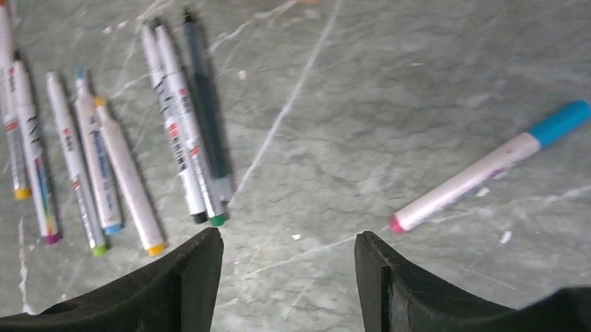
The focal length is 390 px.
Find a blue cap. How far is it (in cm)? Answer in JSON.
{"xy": [576, 112], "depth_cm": 20.3}
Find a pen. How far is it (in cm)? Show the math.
Pixel: (63, 120)
Endpoints: (50, 71), (100, 255)
Apparent size = √((100 − 50)² + (255 − 71)²) = 191 px
Physical size ≈ 12.9 cm
Depth = focal length × physical size ÷ apparent size = 390 × 12.9 ÷ 191 = 26.3 cm
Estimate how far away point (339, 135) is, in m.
0.24
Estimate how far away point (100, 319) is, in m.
0.07
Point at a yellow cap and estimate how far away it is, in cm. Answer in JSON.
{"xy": [24, 192], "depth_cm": 27.7}
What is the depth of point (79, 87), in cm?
25.0
